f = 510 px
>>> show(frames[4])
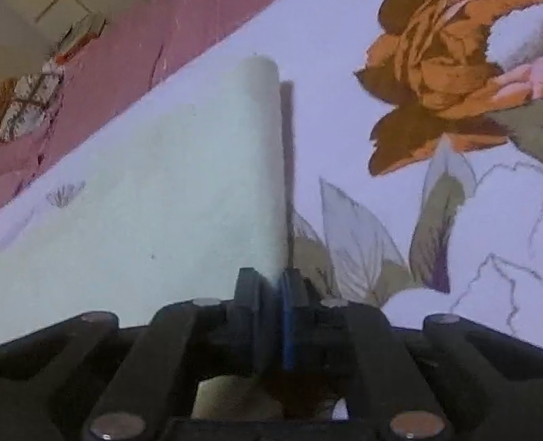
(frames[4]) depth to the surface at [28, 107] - 1696 mm
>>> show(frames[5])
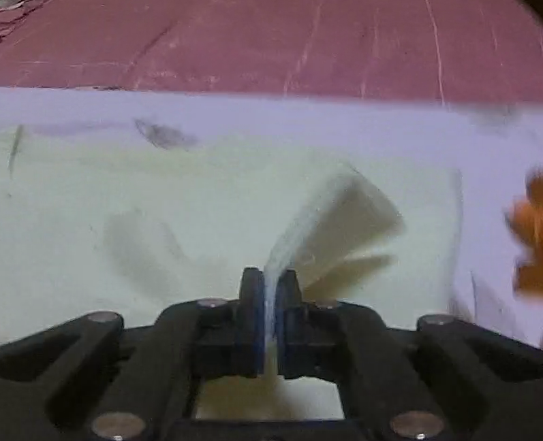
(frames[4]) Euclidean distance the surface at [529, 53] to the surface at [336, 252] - 88 mm
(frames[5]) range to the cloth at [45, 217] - 251 mm
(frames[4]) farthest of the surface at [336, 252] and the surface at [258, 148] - the surface at [258, 148]
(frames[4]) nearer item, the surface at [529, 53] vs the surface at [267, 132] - the surface at [529, 53]
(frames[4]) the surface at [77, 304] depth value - 202 mm
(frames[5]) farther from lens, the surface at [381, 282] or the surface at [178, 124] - the surface at [178, 124]
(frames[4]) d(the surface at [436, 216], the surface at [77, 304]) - 147 mm
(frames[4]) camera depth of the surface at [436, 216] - 137 mm
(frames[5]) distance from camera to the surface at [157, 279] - 214 mm
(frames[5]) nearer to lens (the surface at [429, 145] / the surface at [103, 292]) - the surface at [103, 292]
